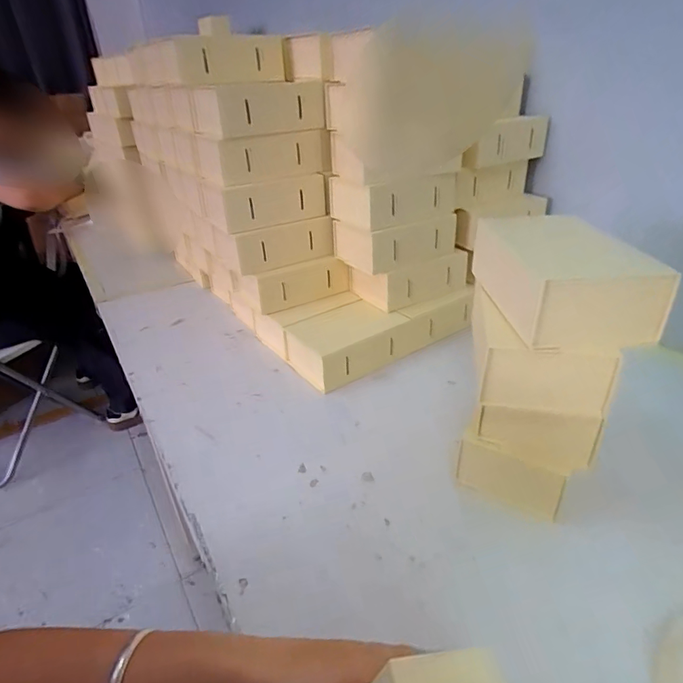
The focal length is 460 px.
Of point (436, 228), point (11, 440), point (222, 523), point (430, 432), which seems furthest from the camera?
point (11, 440)

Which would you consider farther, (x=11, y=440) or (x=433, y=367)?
(x=11, y=440)

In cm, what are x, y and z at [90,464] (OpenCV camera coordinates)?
(-83.3, 40.8, 151.7)

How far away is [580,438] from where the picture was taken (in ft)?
1.31

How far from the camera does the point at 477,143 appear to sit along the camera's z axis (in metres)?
0.68

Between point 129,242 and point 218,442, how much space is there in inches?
45.79

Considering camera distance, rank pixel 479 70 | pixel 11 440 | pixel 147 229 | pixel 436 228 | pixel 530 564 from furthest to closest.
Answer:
pixel 11 440 > pixel 147 229 > pixel 436 228 > pixel 479 70 > pixel 530 564

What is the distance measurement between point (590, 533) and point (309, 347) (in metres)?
0.37

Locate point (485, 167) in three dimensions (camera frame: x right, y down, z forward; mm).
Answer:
(225, -271, 713)

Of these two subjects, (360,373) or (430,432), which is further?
(360,373)

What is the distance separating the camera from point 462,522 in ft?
1.43

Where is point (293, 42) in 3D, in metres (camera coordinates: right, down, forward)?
(-0.072, -0.452, 0.690)

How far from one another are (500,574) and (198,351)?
531 millimetres

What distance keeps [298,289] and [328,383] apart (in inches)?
6.69

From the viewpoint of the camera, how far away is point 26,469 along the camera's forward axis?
156.5 cm

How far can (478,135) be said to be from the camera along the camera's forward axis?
66.9 centimetres

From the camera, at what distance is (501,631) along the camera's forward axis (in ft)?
1.17

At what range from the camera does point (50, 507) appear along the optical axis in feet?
4.58

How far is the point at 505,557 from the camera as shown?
1.333 feet

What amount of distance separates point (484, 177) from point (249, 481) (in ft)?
1.88

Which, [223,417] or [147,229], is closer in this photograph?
[223,417]

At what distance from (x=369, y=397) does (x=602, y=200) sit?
47.0cm

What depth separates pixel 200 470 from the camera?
506mm
